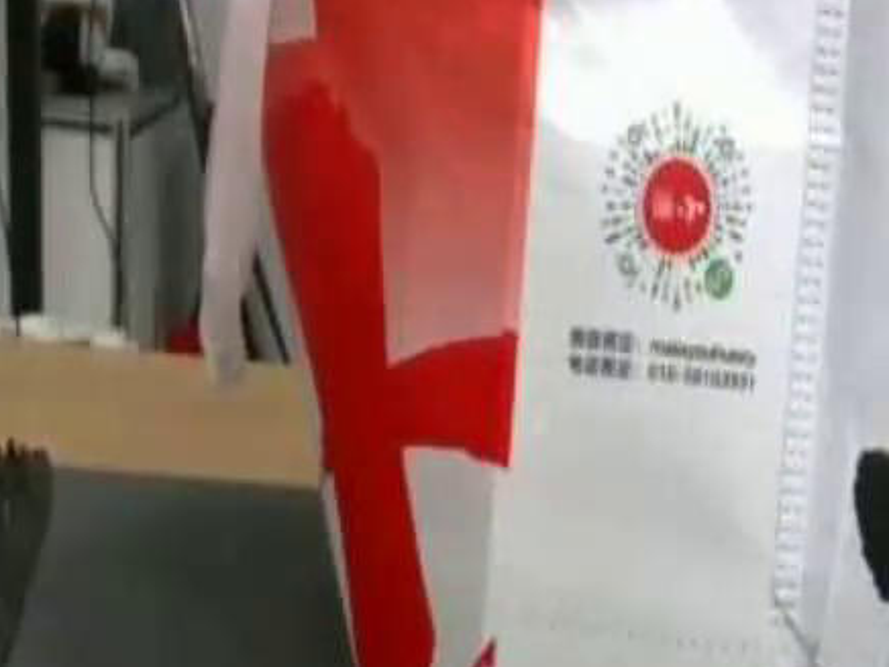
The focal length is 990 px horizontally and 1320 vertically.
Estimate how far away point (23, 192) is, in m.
1.486
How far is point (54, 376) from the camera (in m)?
0.786
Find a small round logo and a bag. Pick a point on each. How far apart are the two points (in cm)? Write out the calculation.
Small round logo: pixel (675, 207), depth ~ 29.8 cm
Bag: pixel (712, 360), depth ~ 30.3 cm
Offset in the image plane ~ 3.6 cm
Depth offset = 30.3 - 29.8 = 0.5 cm
Total distance = sqrt(offset in the image plane**2 + depth offset**2) = sqrt(3.6**2 + 0.5**2) = 3.6 cm
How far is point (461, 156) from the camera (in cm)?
30.8
